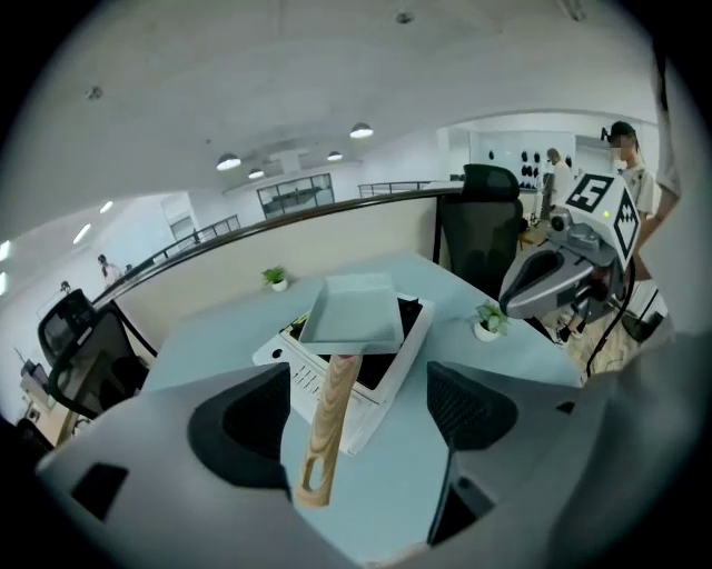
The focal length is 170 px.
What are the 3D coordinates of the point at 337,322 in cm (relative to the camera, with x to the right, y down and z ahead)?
(-3.6, 7.7, 30.7)

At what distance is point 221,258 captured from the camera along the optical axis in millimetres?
543

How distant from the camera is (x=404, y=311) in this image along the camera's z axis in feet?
1.105

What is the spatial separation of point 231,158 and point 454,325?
4060mm

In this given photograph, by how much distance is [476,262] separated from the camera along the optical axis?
28.96 inches

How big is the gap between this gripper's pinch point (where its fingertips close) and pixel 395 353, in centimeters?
17.3

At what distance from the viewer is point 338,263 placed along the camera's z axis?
73.9 cm

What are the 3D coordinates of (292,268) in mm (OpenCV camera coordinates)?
(-271, -57, 671)

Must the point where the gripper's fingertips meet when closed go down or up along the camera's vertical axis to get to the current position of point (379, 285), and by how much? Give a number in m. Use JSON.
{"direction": "up", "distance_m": 0.047}

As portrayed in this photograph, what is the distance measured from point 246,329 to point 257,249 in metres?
0.302

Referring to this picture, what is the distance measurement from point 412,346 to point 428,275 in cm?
37.9

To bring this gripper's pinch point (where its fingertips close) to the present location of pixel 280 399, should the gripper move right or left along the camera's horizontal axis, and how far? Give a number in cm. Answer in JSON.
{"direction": "left", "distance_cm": 4.4}

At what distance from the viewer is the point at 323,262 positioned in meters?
0.710

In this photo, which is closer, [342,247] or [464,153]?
[342,247]

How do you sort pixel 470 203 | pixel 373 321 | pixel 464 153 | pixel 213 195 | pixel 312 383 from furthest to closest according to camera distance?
pixel 213 195, pixel 464 153, pixel 470 203, pixel 373 321, pixel 312 383

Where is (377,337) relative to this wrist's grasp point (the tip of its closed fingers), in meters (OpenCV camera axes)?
(0.026, 0.037, 0.156)

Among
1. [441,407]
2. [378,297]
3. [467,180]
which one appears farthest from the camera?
[467,180]

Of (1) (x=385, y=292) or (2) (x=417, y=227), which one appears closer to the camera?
(1) (x=385, y=292)

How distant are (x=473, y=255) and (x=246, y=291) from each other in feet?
3.495

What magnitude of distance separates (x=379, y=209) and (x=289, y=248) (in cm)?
40.8

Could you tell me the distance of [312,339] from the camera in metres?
0.273

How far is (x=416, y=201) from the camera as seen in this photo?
720 millimetres

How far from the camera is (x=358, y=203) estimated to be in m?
0.645

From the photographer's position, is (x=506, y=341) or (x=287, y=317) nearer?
(x=506, y=341)

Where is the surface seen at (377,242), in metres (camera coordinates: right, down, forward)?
(0.095, -0.182, 0.756)

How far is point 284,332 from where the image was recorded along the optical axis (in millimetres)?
333

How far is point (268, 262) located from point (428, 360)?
637mm
